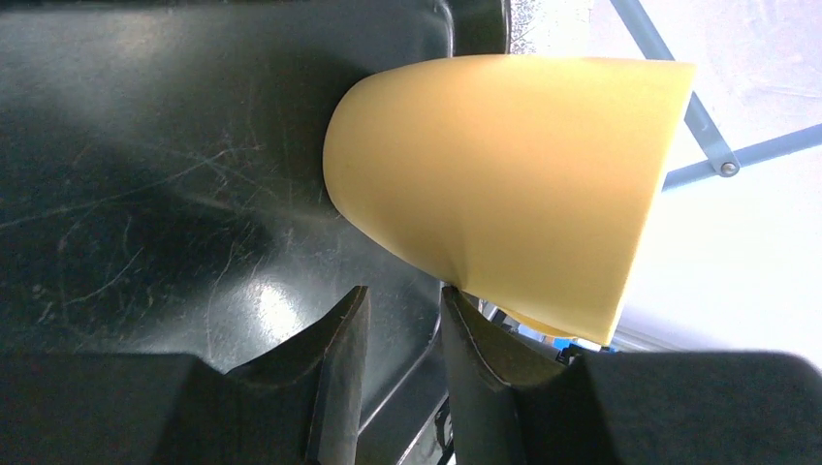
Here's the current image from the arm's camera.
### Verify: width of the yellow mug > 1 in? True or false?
true

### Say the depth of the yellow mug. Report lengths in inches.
4.2 in

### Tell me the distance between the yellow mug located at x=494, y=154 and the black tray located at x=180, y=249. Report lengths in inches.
3.4 in

